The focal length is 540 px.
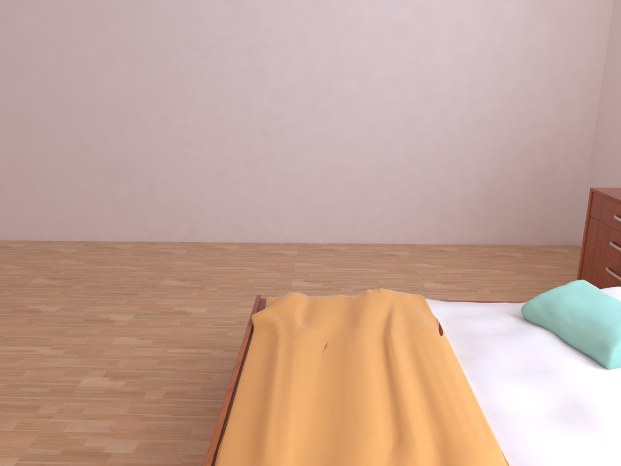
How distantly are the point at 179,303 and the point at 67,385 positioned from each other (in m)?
0.88

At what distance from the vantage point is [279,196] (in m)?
4.03

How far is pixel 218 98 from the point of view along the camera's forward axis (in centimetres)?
385

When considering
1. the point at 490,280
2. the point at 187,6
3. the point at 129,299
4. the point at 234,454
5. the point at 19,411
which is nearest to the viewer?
the point at 234,454

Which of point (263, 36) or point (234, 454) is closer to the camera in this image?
point (234, 454)

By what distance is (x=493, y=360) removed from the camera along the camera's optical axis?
71.2 inches

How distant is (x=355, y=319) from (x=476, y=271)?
5.70 ft

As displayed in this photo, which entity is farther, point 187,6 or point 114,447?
point 187,6

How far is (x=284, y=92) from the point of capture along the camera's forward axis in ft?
12.5

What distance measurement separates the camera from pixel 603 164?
12.2ft

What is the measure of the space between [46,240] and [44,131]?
2.76 ft

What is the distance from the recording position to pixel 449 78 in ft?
12.4

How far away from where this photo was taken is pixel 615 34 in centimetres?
357

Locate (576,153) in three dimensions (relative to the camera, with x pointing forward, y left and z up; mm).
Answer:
(3892, -1924, 573)

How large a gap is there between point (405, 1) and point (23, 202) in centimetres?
316

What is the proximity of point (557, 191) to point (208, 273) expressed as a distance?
259 cm

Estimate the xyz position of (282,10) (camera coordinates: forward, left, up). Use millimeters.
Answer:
(3672, 193, 1522)

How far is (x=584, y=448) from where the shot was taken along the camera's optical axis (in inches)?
54.4

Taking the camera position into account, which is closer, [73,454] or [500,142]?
[73,454]

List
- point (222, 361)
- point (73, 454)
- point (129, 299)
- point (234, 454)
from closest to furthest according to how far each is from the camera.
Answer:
point (234, 454), point (73, 454), point (222, 361), point (129, 299)

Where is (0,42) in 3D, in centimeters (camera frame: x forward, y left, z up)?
(378, 218, 134)

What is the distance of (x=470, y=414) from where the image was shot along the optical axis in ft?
4.79

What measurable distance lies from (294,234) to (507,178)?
163cm
